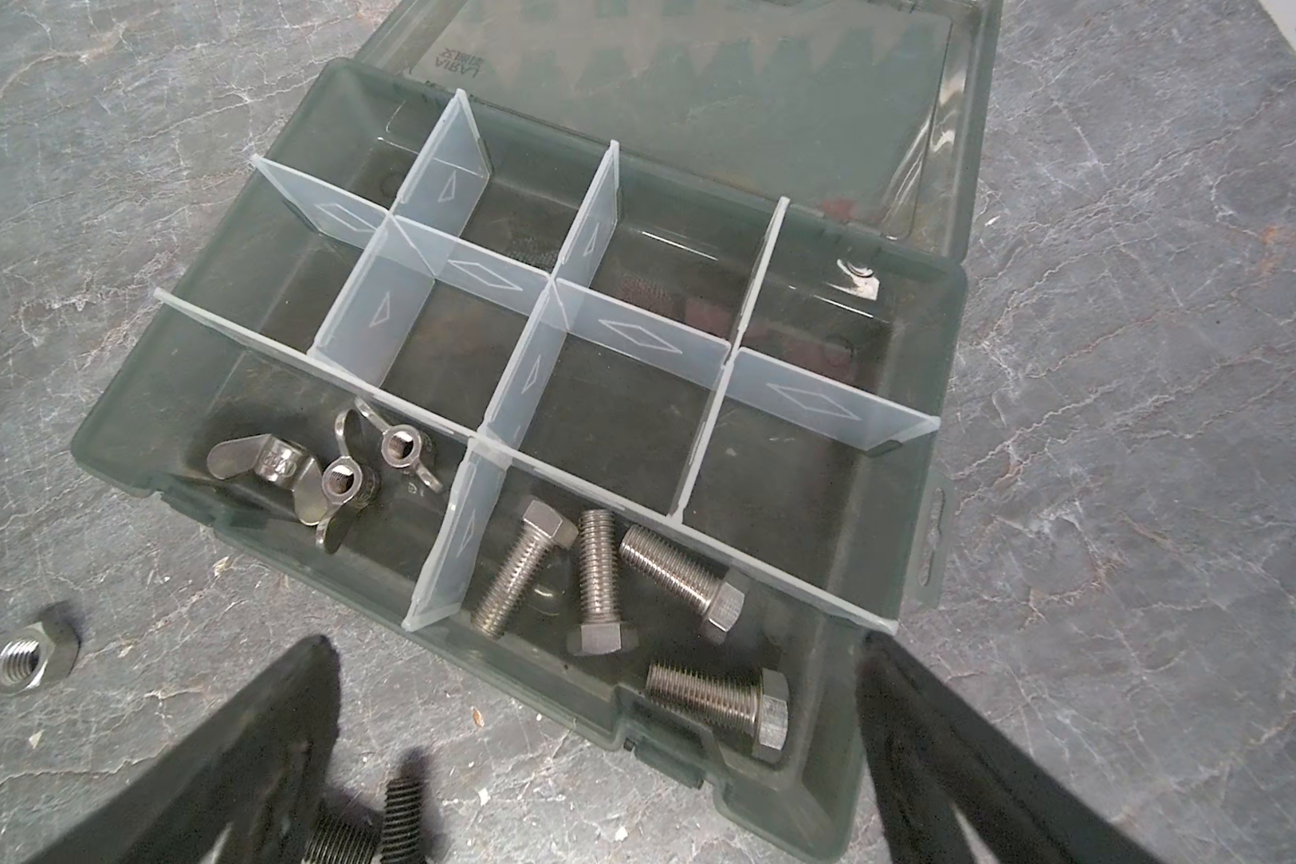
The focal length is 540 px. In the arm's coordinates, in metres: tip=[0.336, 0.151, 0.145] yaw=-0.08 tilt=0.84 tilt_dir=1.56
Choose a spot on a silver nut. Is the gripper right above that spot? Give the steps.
Silver nut: at (38, 655)
Going straight down, the gripper lands at: (613, 630)
Gap right in the image ~ -0.240 m
Gap up in the image ~ -0.009 m
Image right, in the arm's axes = (cos(yaw), sin(yaw)) = (cos(-0.08), sin(-0.08)) = (0.997, -0.080)
Image up, in the arm's axes = (-sin(yaw), cos(yaw)) = (0.080, 0.997)
Move = gap right * image right + gap up * image up = -0.240 * (0.997, -0.080) + (-0.009) * (0.080, 0.997) = (-0.240, 0.010) m
Target = tip + move = (0.336, 0.151) + (-0.240, 0.010) = (0.096, 0.161) m
Length of the move = sqrt((-0.240)**2 + 0.010**2) = 0.240 m
Lined up (within 0.02 m)? 0.240 >= 0.02, so no
